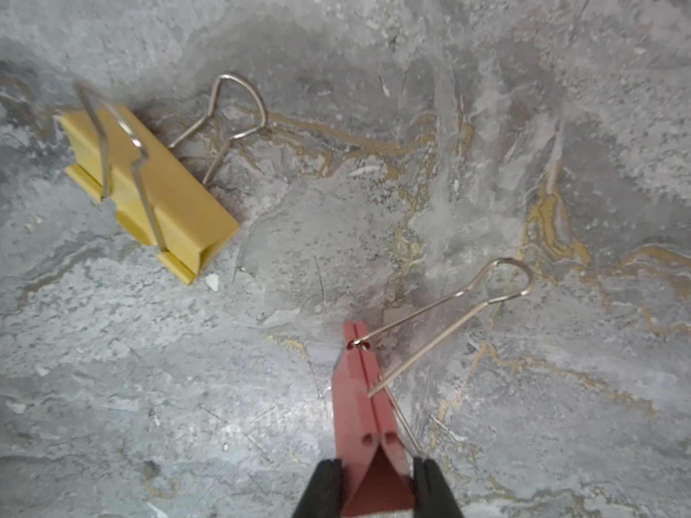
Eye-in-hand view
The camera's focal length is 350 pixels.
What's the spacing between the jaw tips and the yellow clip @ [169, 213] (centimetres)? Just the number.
9.3
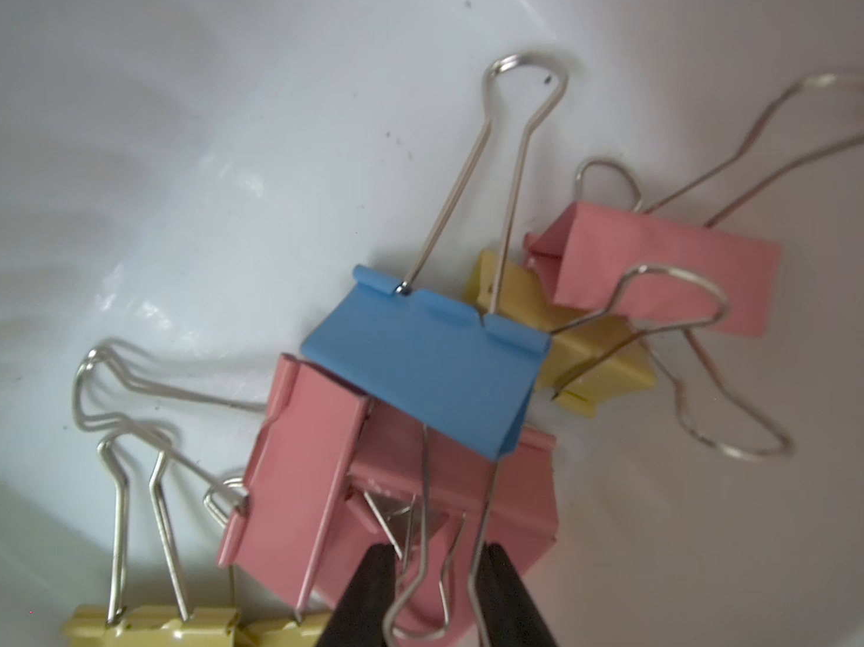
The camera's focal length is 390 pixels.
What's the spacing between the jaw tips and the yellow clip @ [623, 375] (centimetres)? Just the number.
6.2
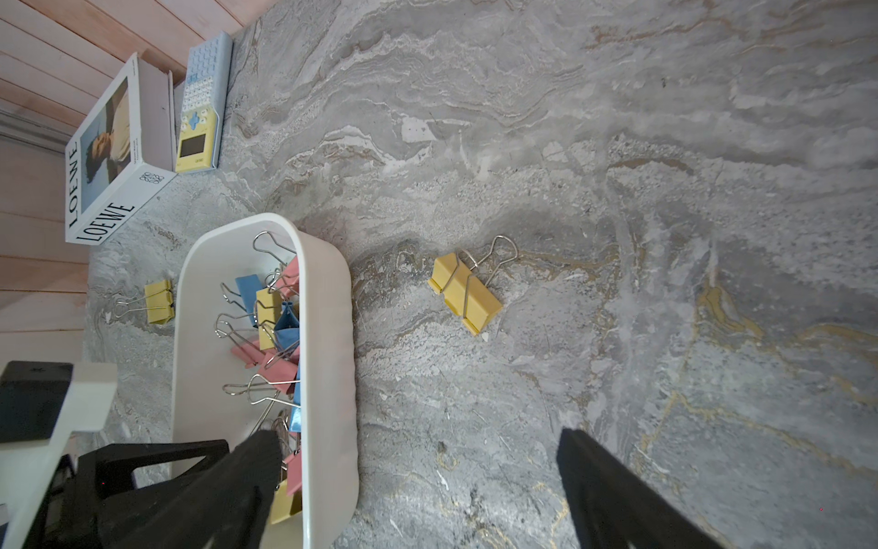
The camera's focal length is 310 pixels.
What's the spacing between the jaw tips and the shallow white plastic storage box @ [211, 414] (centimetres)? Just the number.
28.0
